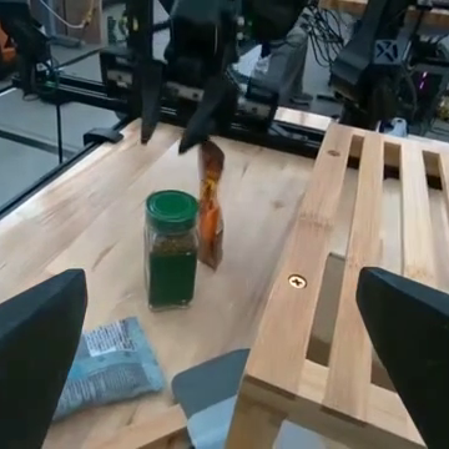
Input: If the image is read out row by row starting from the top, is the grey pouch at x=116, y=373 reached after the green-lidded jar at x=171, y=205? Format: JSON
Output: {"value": "yes"}
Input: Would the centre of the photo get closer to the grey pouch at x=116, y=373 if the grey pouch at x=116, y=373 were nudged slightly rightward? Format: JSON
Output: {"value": "yes"}
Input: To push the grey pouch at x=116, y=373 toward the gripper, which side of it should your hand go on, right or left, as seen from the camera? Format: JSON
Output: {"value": "left"}
